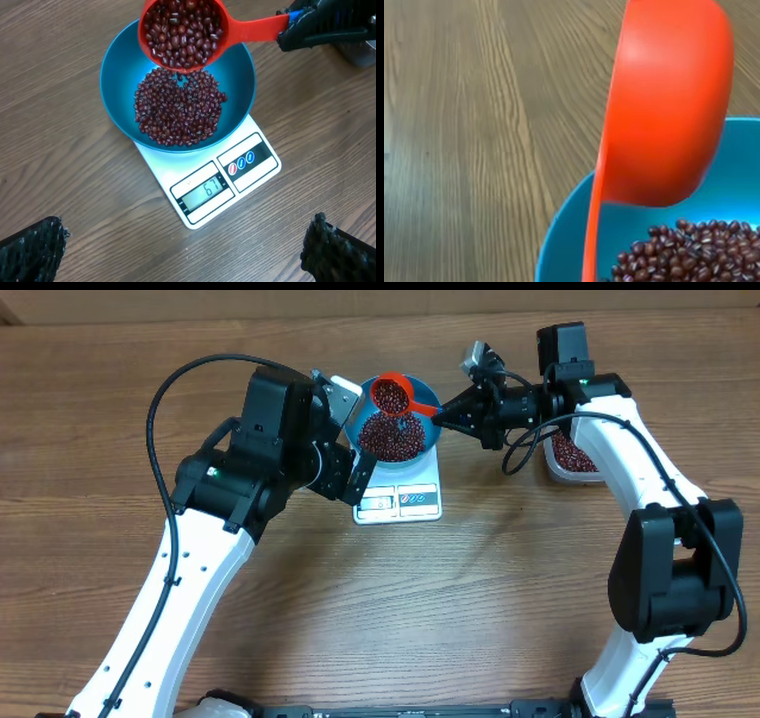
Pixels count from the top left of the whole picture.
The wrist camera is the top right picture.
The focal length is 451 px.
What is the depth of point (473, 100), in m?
0.526
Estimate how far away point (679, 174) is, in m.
0.112
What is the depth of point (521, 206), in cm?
39.0
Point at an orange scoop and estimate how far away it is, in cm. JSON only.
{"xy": [673, 90], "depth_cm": 10.4}
